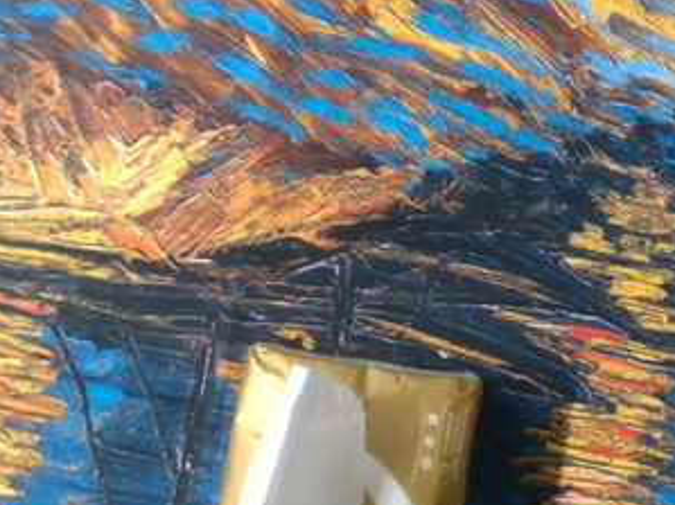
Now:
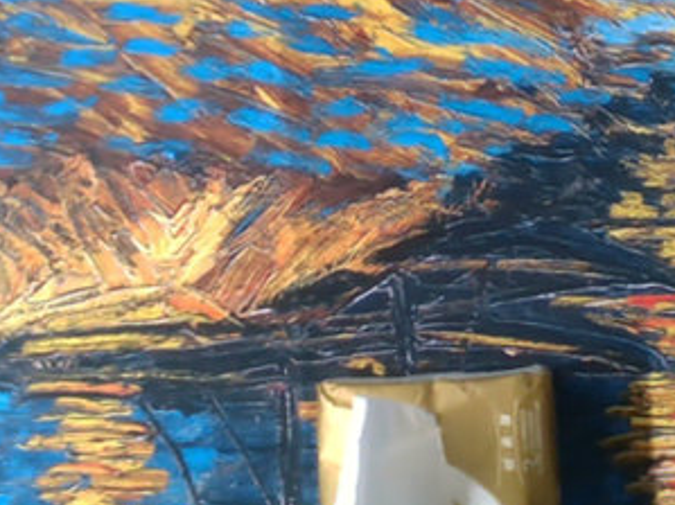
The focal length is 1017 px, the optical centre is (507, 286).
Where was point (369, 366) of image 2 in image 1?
[299, 338]
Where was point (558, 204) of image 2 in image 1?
[522, 220]
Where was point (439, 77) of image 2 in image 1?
[431, 70]
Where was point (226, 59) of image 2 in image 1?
[222, 1]
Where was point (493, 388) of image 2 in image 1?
[426, 386]
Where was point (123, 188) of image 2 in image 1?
[85, 105]
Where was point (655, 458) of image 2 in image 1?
[561, 487]
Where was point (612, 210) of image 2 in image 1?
[572, 238]
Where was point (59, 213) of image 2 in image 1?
[13, 115]
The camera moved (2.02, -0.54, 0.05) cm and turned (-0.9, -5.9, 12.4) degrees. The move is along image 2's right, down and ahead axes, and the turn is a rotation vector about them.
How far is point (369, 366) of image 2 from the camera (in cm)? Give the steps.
In image 1: (299, 338)
Lens distortion: small
Without the rotation = (299, 338) rotated by (0.9, 5.9, -12.4) degrees = (420, 353)
Disparity in x = 420 − 369 = 51 px
Pixels from centre = 420 − 507 = -87 px
Depth = (focal length × move right − pixels from centre × move ahead) ÷ disparity = (1017 × 2.02 − (-87) × 0.05) ÷ 51 = (2054.34 − (-4.35)) ÷ 51 = 2058.69 ÷ 51 = 40.4 cm
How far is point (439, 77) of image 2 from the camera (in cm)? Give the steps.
In image 1: (431, 70)
Lens distortion: small
Without the rotation = (431, 70) rotated by (0.9, 5.9, -12.4) degrees = (489, 65)
Disparity in x = 489 − 439 = 50 px
Pixels from centre = 489 − 507 = -18 px
Depth = (focal length × move right − pixels from centre × move ahead) ÷ disparity = (1017 × 2.02 − (-18) × 0.05) ÷ 50 = (2054.34 − (-0.9)) ÷ 50 = 2055.24 ÷ 50 = 41.1 cm
